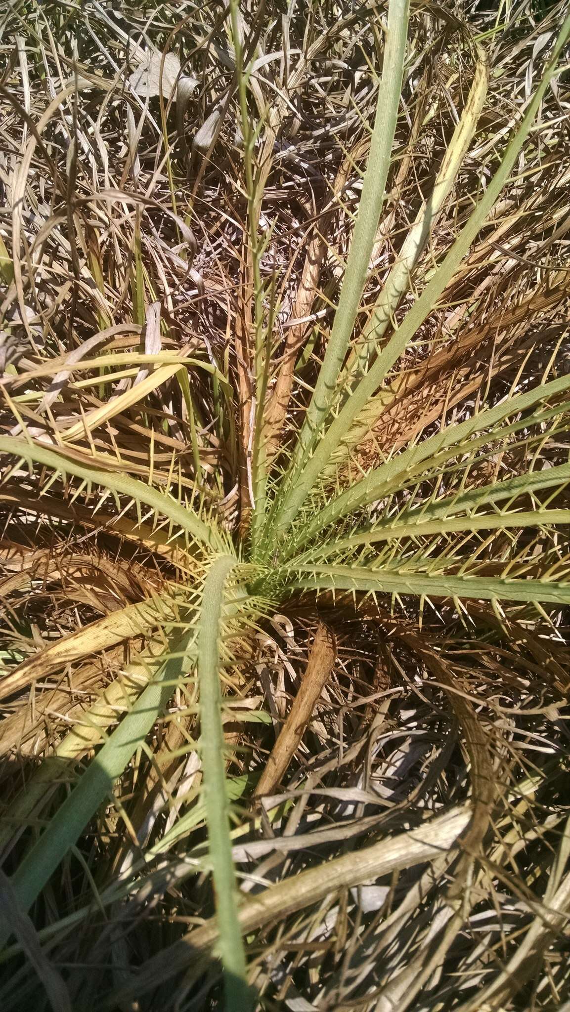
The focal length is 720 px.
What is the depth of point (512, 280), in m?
0.594
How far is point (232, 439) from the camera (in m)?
0.563
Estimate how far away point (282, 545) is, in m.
0.565
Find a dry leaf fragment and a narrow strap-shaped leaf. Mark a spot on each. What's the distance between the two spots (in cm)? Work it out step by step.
Dry leaf fragment: at (154, 80), depth ≈ 59.9 cm
Narrow strap-shaped leaf: at (422, 224), depth ≈ 55.0 cm
Offset across the image ≈ 25.6 cm
Depth offset = 59.9 − 55.0 = 4.9 cm
Total distance = √(offset across the image² + depth offset²) = √(25.6² + 4.9²) = 26.1 cm
